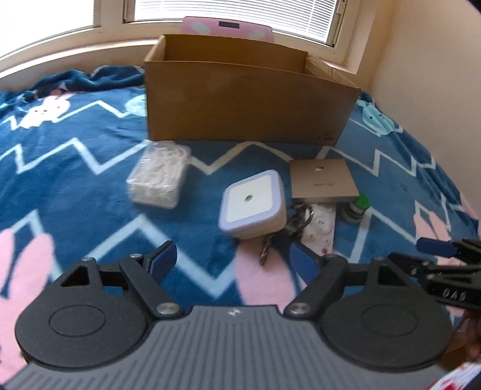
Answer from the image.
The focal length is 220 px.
<question>Does a 0.03 m opening suffice to grasp the square white night light at 251,204 across its width?</question>
<answer>No.</answer>
